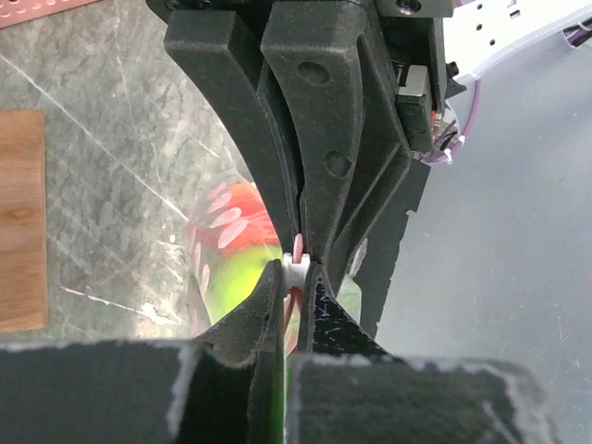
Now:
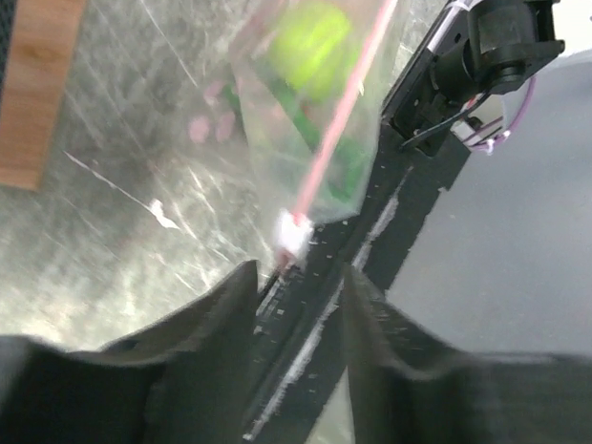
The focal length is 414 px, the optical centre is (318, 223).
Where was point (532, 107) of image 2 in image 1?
[483, 103]
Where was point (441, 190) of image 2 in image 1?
[409, 213]
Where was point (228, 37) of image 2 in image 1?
[173, 140]
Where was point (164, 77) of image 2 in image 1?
[126, 195]
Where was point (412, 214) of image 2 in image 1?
[385, 244]
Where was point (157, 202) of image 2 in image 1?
[148, 305]
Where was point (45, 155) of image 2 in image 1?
[45, 295]
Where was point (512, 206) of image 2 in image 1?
[486, 205]
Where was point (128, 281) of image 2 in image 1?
hidden
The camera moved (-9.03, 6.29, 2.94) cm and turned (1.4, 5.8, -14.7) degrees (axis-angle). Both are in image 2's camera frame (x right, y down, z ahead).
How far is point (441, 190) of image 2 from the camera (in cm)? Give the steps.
In image 1: (409, 213)
Lens distortion: small
Corrected for the turn = (409, 213) rotated by (-1.4, -5.8, 14.7) degrees = (365, 241)
Shift in x = 365 − 441 = -76 px
Pixels from centre = 365 − 318 = 47 px
Depth = (focal length × move right − pixels from centre × move ahead) ÷ shift = (414 × (-9.03) − 47 × 2.94) ÷ (-76) = (-3738.42 − 138.18) ÷ (-76) = -3876.6 ÷ (-76) = 51.0 cm
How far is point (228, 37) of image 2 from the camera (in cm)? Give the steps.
In image 1: (173, 140)
Lens distortion: small
Corrected for the turn = (173, 140) rotated by (-1.4, -5.8, 14.7) degrees = (151, 107)
Shift in x = 151 − 228 = -77 px
Pixels from centre = 151 − 318 = -167 px
Depth = (focal length × move right − pixels from centre × move ahead) ÷ shift = (414 × (-9.03) − (-167) × 2.94) ÷ (-77) = (-3738.42 − (-490.98)) ÷ (-77) = -3247.44 ÷ (-77) = 42.2 cm
